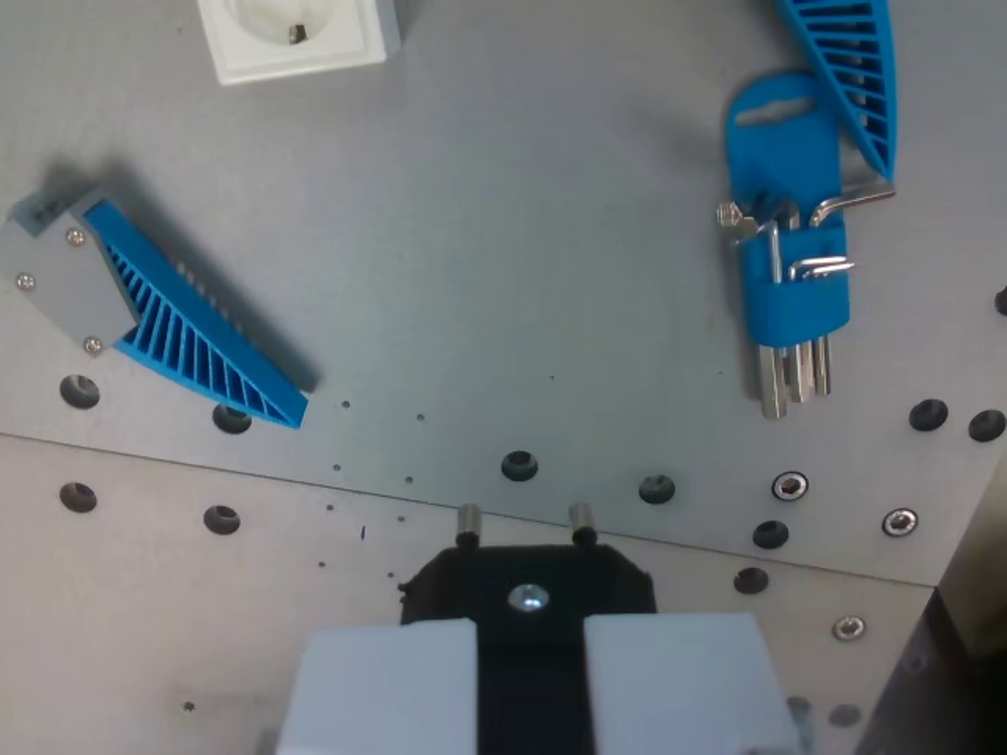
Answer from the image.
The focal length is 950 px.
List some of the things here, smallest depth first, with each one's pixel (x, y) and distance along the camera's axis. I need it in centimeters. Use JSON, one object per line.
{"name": "white power socket", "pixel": [249, 40], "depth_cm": 33.3}
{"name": "blue hex key set", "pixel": [784, 217], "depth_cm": 39.8}

